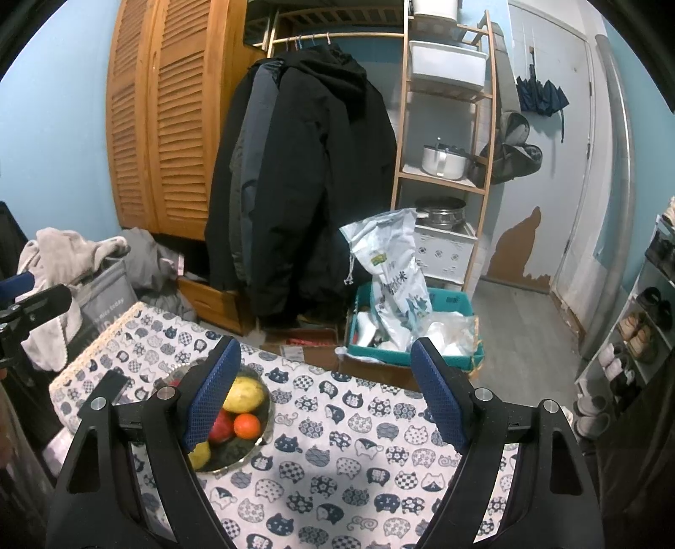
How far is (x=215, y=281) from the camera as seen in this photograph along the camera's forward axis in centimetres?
78.4

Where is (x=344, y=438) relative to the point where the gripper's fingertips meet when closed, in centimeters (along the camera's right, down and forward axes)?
(2.8, 24.0, 24.3)

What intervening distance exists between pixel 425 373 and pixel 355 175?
61.2cm

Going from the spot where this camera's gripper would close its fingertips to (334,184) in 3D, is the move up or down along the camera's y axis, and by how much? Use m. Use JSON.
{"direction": "up", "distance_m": 0.255}

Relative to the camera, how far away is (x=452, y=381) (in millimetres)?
79

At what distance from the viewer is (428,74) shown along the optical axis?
52.2 cm

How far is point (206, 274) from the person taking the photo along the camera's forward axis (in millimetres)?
1062

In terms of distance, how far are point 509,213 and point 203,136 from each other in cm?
164.3

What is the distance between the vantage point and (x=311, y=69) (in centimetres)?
52.6

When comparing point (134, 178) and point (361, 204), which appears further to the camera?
point (134, 178)

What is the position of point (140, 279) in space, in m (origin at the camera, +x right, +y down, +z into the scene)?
(-0.686, 0.022, 0.784)

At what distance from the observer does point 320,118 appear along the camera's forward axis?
566 millimetres

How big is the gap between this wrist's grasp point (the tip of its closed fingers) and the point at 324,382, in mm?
365

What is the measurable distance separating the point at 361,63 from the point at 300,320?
1082mm

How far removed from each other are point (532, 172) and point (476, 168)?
8.36 inches

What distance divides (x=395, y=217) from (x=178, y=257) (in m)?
0.928

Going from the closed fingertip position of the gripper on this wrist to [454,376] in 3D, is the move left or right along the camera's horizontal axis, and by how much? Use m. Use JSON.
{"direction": "right", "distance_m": 0.046}

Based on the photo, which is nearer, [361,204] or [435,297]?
[361,204]

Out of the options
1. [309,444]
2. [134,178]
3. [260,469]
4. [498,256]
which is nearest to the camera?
[260,469]

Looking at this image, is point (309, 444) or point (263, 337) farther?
point (263, 337)

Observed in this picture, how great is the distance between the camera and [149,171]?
0.792 meters

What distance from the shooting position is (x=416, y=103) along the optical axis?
0.824 meters

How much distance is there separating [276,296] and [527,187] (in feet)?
5.094

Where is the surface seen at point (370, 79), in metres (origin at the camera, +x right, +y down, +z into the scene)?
(0.177, -0.785, 0.831)

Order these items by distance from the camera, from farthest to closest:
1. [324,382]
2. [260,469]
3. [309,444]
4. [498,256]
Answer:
[498,256], [324,382], [309,444], [260,469]

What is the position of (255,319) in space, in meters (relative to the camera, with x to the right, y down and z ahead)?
(-0.304, 0.198, 1.084)

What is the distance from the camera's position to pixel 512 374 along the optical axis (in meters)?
0.878
